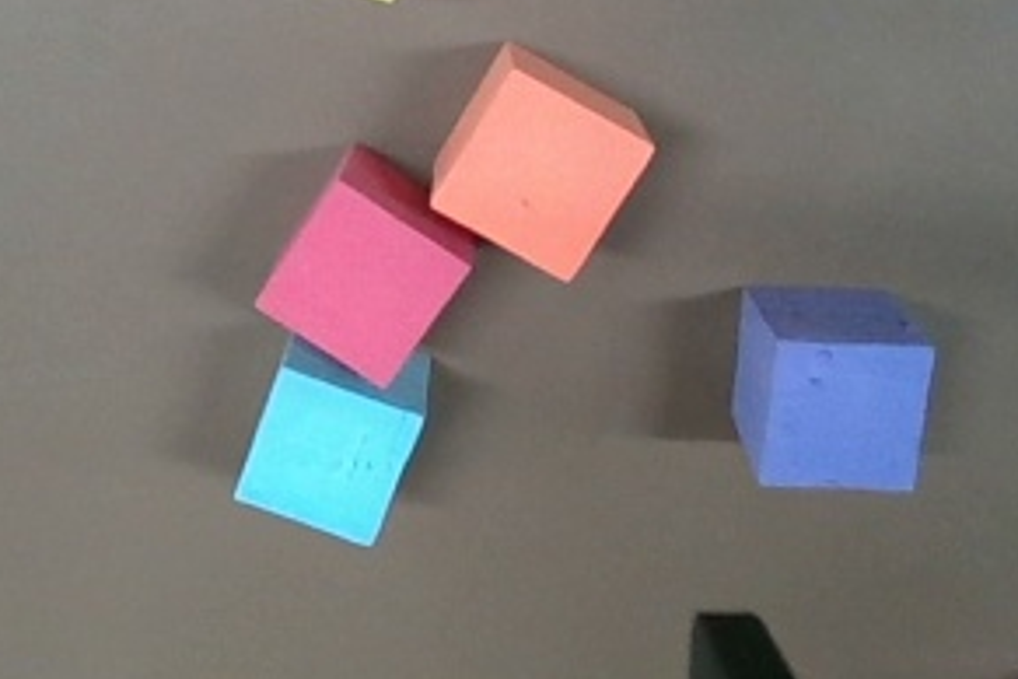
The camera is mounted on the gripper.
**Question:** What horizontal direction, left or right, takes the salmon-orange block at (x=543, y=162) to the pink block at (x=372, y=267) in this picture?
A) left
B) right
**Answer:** A) left

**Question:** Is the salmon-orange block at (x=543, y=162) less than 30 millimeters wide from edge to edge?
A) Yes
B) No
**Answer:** B) No

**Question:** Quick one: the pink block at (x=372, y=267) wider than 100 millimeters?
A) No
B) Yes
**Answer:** A) No

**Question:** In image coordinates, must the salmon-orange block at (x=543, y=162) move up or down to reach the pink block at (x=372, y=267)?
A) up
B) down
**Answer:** B) down

